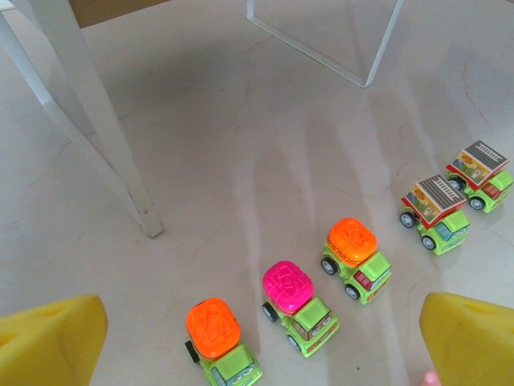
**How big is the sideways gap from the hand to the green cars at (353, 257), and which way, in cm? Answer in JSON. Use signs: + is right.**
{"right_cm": 5.9}

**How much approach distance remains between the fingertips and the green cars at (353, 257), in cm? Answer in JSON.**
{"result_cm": 9.3}

